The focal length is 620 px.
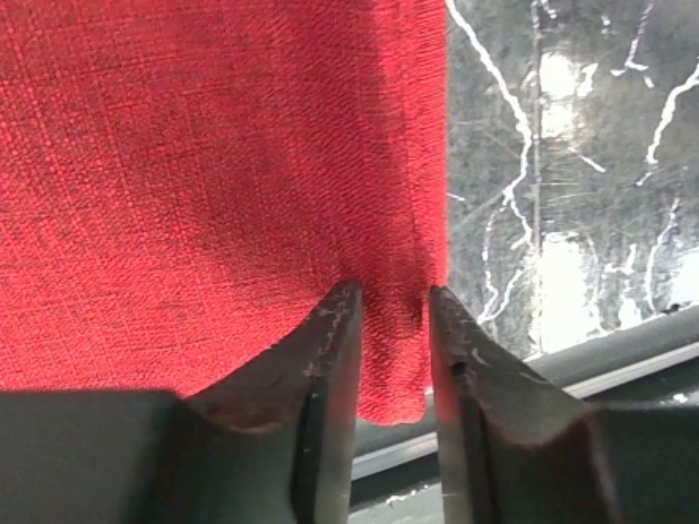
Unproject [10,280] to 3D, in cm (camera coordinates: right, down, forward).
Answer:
(-7.6, 0.4, 14.5)

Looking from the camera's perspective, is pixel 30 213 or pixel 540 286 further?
pixel 540 286

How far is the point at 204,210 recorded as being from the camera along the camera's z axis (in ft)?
0.466

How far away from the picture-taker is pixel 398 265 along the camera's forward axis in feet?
0.504

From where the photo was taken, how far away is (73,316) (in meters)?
0.152

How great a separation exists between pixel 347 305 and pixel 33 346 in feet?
0.265

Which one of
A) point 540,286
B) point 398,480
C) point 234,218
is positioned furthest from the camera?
point 398,480

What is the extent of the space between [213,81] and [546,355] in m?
0.137

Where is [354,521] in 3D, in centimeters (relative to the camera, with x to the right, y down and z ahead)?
(0.2, 8.9, 21.8)

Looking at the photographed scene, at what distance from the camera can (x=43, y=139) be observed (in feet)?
0.419

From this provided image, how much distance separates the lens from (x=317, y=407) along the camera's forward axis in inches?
3.13

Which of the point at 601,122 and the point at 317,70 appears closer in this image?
the point at 317,70

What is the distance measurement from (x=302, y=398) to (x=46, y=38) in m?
0.085

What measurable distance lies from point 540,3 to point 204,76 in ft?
0.251

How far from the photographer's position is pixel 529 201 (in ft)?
0.534

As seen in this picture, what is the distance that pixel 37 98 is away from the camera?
4.85 inches

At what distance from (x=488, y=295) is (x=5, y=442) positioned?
154 mm

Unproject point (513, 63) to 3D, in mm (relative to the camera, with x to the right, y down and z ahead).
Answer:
(39, -47, 140)

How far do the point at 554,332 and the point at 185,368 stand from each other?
11.1cm

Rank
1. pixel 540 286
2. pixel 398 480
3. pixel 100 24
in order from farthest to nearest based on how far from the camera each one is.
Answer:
pixel 398 480 > pixel 540 286 > pixel 100 24

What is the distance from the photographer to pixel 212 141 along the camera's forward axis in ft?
0.439

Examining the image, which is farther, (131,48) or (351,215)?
(351,215)

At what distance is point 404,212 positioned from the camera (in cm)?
14.8
